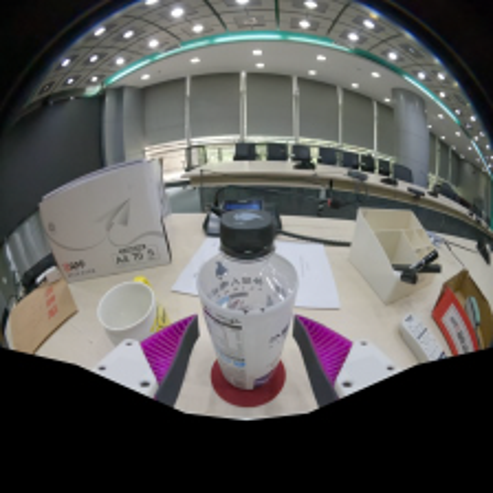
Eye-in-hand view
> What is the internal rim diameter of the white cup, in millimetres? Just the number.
76
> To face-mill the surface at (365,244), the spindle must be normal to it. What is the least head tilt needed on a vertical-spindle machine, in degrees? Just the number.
90
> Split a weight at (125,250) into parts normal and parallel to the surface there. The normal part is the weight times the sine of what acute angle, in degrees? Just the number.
2
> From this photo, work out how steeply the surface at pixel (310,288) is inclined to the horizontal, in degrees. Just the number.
1
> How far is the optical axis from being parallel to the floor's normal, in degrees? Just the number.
59
